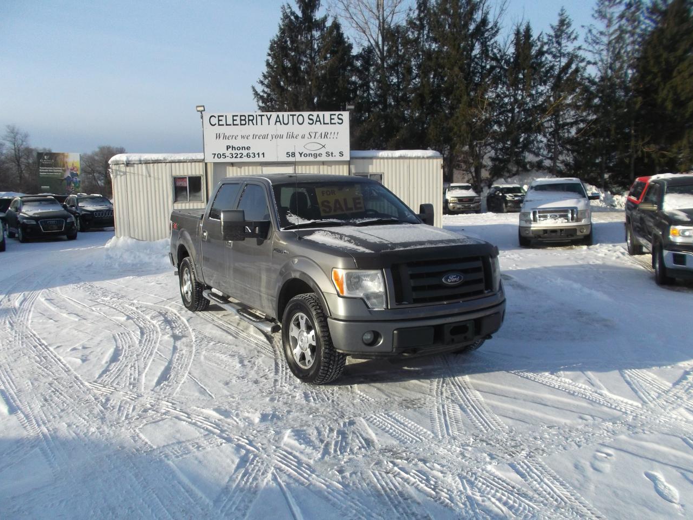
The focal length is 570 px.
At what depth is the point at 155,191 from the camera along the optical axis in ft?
61.0

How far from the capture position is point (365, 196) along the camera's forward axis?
616 cm

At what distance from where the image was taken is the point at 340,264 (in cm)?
452

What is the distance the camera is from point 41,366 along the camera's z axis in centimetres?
569

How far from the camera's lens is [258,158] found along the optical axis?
18486 mm

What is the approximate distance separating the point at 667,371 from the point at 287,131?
1501cm

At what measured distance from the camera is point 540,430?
13.3ft

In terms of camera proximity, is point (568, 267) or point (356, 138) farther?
point (356, 138)

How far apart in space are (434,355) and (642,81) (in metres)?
33.7

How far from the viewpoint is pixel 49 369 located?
5.60 m

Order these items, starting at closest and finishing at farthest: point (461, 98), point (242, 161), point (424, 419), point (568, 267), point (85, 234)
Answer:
point (424, 419), point (568, 267), point (242, 161), point (85, 234), point (461, 98)

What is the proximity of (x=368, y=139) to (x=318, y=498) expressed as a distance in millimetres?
37676

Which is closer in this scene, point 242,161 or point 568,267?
point 568,267

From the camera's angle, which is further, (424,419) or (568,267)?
(568,267)

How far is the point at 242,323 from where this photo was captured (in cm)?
736

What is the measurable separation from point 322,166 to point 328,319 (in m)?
14.9

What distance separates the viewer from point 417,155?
18.9 m

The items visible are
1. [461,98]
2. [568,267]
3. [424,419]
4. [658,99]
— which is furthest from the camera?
[461,98]

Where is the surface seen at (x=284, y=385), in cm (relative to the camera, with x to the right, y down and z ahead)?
(-55, 112, 504)

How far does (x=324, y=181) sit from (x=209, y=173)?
13420 millimetres

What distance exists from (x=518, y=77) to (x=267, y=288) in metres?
37.8

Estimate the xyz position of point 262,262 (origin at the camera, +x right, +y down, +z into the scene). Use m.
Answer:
(-0.85, 0.03, 5.70)

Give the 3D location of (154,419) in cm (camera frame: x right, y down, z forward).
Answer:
(-147, 122, 433)
